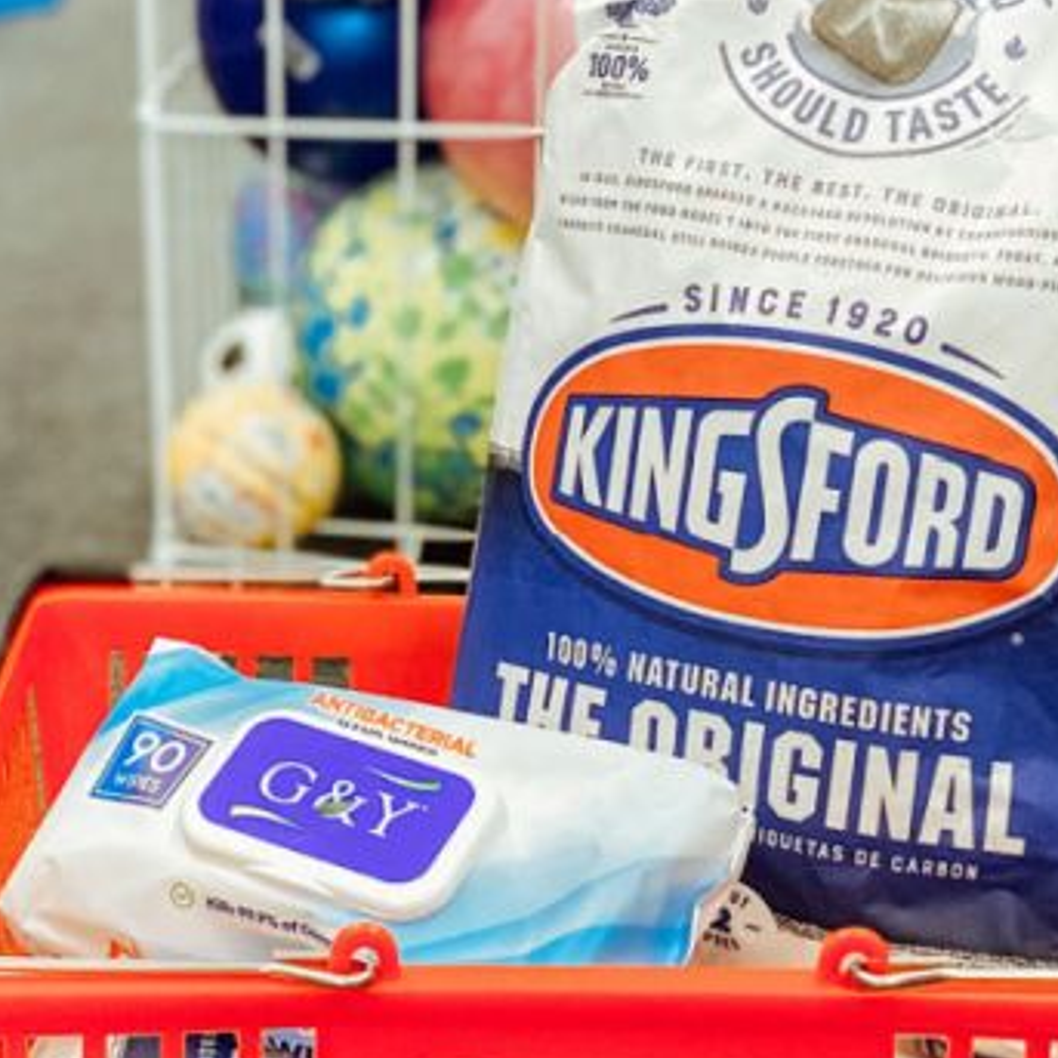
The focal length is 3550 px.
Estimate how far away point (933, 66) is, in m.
1.19
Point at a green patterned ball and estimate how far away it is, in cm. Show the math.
Pixel: (408, 334)
Edges: (411, 171), (414, 510)
Apparent size = sqrt((414 - 411)^2 + (510 - 171)^2) = 339 px
Physical size ≈ 15.3 cm
Depth = focal length * physical size / apparent size = 3550 * 15.3 / 339 = 160.2 cm
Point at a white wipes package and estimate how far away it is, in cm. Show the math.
Pixel: (362, 834)
Edges: (47, 822), (748, 846)
Apparent size = sqrt((748 - 47)^2 + (846 - 822)^2) = 701 px
Physical size ≈ 21.8 cm
Depth = focal length * physical size / apparent size = 3550 * 21.8 / 701 = 110.4 cm
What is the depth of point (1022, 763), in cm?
115.9
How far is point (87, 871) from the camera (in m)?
1.10
